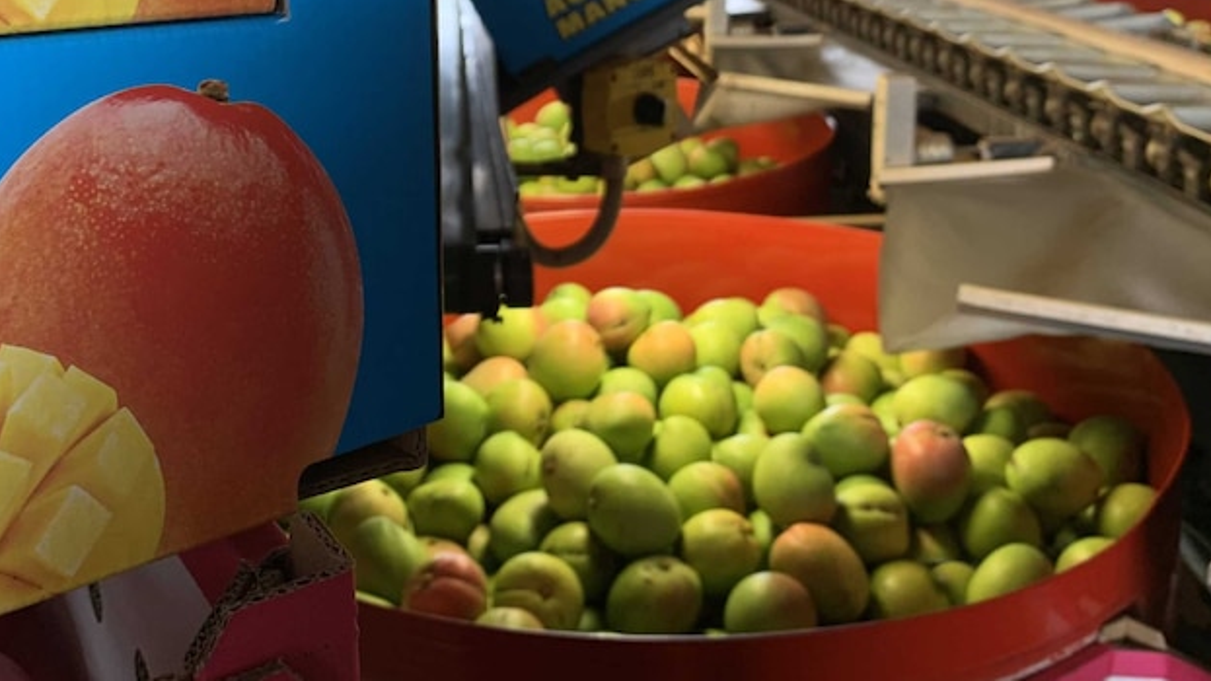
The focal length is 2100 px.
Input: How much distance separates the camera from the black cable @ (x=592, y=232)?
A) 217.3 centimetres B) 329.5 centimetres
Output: A
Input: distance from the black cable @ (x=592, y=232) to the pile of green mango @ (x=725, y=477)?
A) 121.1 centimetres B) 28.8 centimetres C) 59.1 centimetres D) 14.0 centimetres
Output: B
